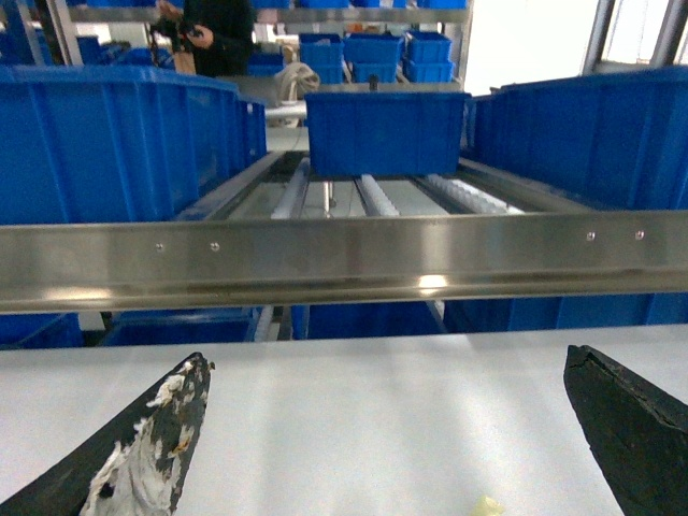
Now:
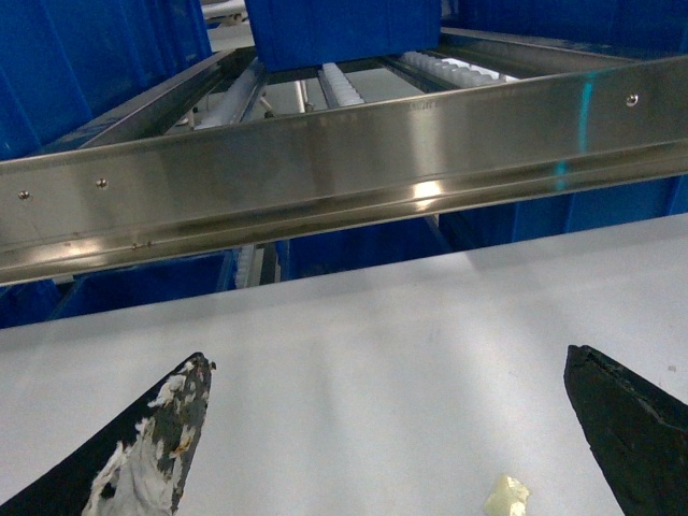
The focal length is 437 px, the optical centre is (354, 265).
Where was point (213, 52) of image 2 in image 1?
[268, 150]
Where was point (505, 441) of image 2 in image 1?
[486, 473]
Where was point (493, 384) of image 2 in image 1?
[481, 433]
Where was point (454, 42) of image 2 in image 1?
[468, 172]
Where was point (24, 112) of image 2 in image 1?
[168, 194]
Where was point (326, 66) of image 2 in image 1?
[364, 176]
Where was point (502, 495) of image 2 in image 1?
[481, 509]
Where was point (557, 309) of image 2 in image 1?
[534, 384]
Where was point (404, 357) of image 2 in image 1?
[413, 406]
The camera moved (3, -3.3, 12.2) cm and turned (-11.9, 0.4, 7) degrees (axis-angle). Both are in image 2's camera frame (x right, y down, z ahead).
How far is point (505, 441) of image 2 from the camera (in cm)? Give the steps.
Same point in image 1: (486, 473)
Lens distortion: small
Corrected for the turn = (486, 473) rotated by (11.9, -0.4, -7) degrees = (491, 355)
Disparity in y = 355 − 441 = -86 px
Pixels from centre = 355 − 265 = 90 px
Depth = (focal length × move down − pixels from centre × move ahead) / disparity = (437 × (-3.3) − 90 × 12.2) / (-86) = (-1442.1 − 1098) / (-86) = -2540.1 / (-86) = 29.5 cm
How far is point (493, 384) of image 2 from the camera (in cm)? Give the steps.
Same point in image 1: (481, 433)
Lens distortion: small
Corrected for the turn = (481, 433) rotated by (11.9, -0.4, -7) degrees = (484, 320)
Disparity in y = 320 − 384 = -64 px
Pixels from centre = 320 − 265 = 55 px
Depth = (focal length × move down − pixels from centre × move ahead) / disparity = (437 × (-3.3) − 55 × 12.2) / (-64) = (-1442.1 − 671) / (-64) = -2113.1 / (-64) = 33.0 cm
